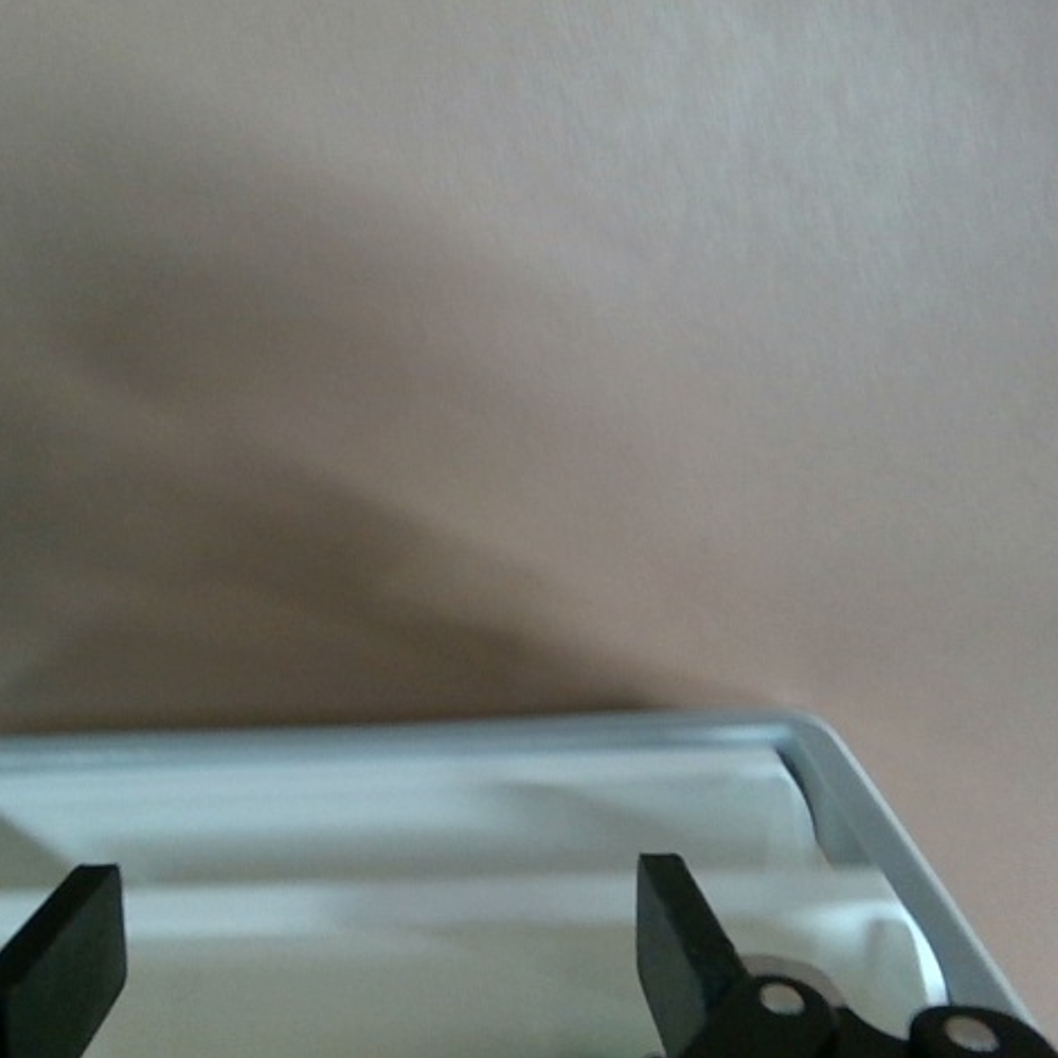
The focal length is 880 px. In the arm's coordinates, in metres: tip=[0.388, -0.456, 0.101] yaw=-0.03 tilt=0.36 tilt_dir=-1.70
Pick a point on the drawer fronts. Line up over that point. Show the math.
Drawer fronts: at (368, 908)
Spot straight below the gripper: (418, 600)
Offset right in the picture ~ -0.007 m
Offset up in the picture ~ -0.029 m
Picture right, in the arm's axes = (cos(yaw), sin(yaw)) = (cos(-0.03), sin(-0.03)) = (1.000, -0.030)
Picture up, in the arm's axes = (-sin(yaw), cos(yaw)) = (0.030, 1.000)
Move = offset right * picture right + offset up * picture up = -0.007 * (1.000, -0.030) + (-0.029) * (0.030, 1.000) = (-0.008, -0.029) m
New position = tip + move = (0.388, -0.456) + (-0.008, -0.029) = (0.380, -0.485) m
Distance to move = sqrt((-0.008)**2 + (-0.029)**2) = 0.030 m
Already lined up (within 0.02 m)? 0.030 >= 0.02, so no
